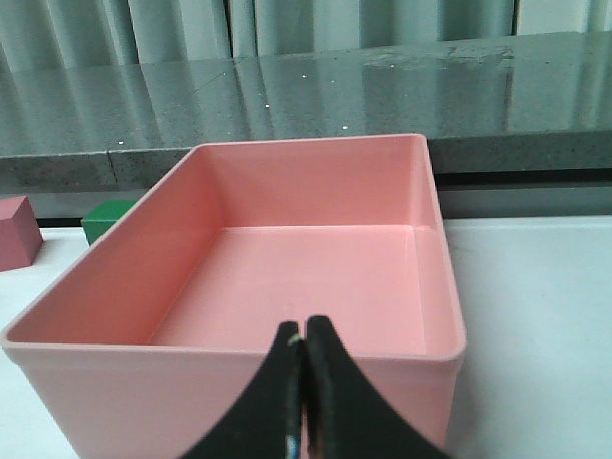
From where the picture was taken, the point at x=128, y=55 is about 44.7 inches away.
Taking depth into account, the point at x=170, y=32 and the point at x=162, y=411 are 41.0 inches apart.
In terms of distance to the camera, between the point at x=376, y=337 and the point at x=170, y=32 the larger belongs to the point at x=170, y=32.
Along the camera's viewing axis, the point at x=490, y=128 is 20.0 inches out.
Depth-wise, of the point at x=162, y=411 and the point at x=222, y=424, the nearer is the point at x=222, y=424.
